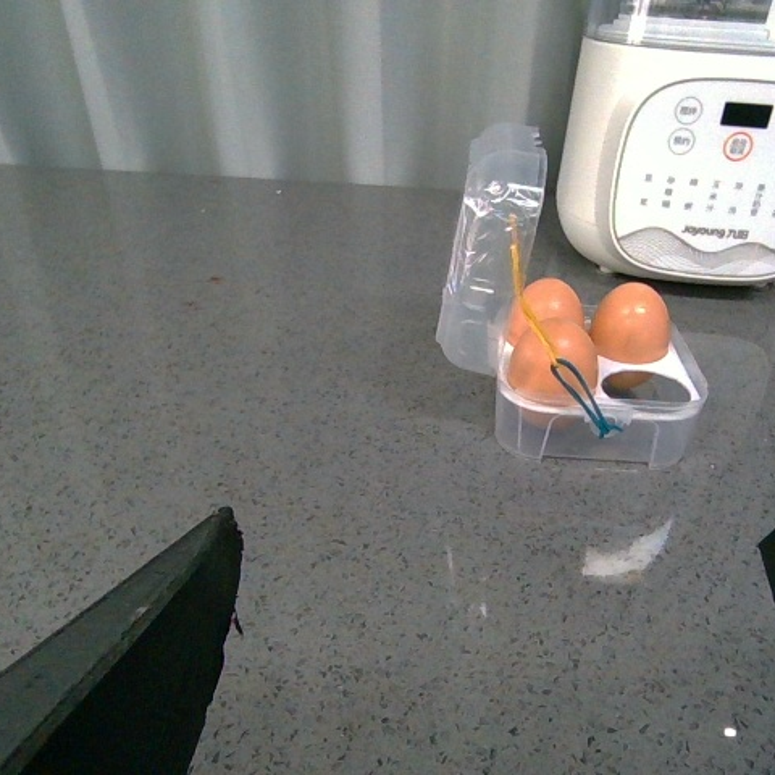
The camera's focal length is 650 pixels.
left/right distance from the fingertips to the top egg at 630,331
right: 8.7 centimeters
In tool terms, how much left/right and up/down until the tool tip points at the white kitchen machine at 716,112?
right: 16.9 centimeters, then up: 2.2 centimeters
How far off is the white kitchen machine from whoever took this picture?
approx. 41.8 centimeters
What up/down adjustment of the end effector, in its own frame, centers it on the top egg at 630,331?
down: 6.7 centimeters
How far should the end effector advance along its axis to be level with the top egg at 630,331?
approx. 22.7 centimeters
